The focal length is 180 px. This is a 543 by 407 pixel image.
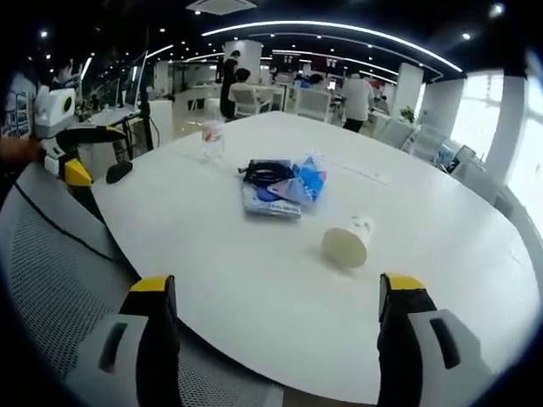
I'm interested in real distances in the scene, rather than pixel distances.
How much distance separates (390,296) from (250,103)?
10.551 feet

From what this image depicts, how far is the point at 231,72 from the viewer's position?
2923 mm

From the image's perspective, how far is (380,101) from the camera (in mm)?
4259

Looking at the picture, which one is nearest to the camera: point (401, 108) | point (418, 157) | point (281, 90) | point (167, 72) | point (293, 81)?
point (418, 157)

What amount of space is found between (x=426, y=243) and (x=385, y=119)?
115.45 inches

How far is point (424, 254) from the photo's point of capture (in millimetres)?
284

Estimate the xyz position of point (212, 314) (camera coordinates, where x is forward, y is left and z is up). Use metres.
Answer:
(0.192, 0.074, -0.139)

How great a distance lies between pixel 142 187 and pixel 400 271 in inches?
23.18

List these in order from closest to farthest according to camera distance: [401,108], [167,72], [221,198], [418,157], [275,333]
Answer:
1. [275,333]
2. [221,198]
3. [418,157]
4. [401,108]
5. [167,72]

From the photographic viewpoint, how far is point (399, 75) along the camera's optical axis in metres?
3.336

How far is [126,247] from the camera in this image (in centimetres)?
24.1

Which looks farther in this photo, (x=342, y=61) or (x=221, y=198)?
(x=342, y=61)

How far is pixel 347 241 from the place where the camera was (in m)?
0.248

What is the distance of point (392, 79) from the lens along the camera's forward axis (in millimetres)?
3890

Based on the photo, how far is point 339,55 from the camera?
4184mm

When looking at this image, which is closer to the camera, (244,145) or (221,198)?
(221,198)

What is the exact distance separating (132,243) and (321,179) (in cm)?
41.9

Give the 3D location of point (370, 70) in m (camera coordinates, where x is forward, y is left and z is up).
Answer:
(4.129, -3.161, 4.265)

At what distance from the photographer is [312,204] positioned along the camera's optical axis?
386 mm

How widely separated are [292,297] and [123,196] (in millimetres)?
431

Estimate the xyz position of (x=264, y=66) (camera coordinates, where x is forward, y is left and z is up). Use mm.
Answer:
(4810, 246, 4484)

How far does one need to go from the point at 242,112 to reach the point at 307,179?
2962 millimetres

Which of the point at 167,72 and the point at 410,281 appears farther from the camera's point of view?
the point at 167,72
